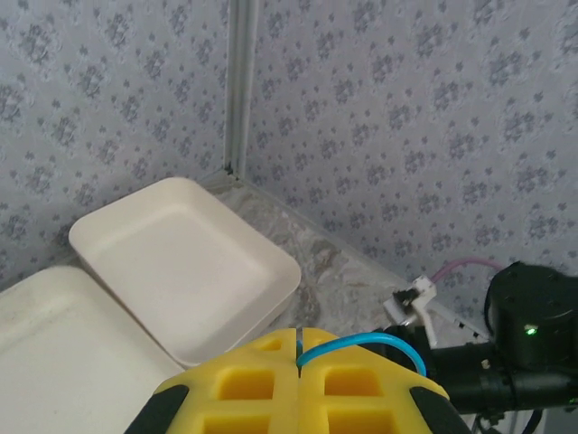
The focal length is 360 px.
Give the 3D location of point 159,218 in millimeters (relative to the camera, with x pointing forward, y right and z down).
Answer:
(741, -281, 2)

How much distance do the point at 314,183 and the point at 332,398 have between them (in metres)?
0.771

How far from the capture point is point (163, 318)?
59.0cm

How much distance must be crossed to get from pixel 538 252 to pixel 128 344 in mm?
682

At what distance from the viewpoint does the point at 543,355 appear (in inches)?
10.02

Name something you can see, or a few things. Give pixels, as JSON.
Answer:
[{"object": "blue cable", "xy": [361, 342]}]

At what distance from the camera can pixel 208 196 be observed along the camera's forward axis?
27.96 inches

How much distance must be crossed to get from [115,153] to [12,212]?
0.184 meters

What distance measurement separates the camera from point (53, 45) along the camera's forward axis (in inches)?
18.53

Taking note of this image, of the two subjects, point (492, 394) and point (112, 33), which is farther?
point (112, 33)

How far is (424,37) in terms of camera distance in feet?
1.758

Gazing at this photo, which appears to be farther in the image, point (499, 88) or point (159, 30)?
point (159, 30)

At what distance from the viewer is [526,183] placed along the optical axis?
0.553m

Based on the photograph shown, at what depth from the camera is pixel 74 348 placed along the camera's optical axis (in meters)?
0.533

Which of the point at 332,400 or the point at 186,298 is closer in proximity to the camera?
the point at 332,400

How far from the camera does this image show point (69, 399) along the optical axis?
48.4 centimetres

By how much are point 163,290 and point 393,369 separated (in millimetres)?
618

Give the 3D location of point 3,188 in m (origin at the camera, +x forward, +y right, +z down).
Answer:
(0.513, -0.425, -0.042)
